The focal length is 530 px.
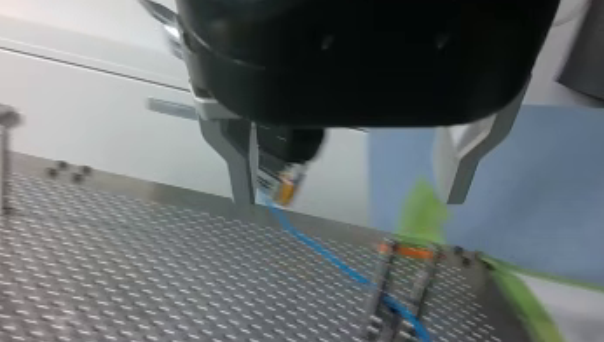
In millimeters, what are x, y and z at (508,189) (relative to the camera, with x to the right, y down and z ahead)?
(381, 34, 976)

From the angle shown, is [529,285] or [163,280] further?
[529,285]

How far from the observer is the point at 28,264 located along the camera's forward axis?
47.1 centimetres

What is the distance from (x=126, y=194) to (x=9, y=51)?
643 millimetres

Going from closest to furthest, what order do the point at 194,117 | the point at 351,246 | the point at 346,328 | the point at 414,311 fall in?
the point at 414,311 < the point at 346,328 < the point at 351,246 < the point at 194,117

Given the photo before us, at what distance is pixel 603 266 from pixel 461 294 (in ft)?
1.288

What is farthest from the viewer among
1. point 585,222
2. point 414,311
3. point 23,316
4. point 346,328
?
point 585,222

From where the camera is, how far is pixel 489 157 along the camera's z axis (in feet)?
3.389

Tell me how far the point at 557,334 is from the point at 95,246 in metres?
0.490

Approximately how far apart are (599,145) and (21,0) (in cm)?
133.6

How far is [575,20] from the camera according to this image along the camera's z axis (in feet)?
4.092

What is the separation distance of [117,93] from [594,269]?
0.950 metres

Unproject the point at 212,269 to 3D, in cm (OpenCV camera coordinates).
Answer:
(-9.0, 9.9, 53.2)

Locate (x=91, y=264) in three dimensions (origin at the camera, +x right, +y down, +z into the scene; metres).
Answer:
(-0.194, 0.086, 0.493)

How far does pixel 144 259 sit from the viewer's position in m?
0.522

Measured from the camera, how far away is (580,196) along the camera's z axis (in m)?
0.960

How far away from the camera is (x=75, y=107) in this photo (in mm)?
1123

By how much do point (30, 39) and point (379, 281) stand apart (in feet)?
3.638

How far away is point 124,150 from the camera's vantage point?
1149mm

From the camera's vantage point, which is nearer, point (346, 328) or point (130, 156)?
point (346, 328)

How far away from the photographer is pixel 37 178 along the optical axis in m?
0.632

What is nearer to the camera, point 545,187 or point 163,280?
point 163,280

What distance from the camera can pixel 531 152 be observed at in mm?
1041
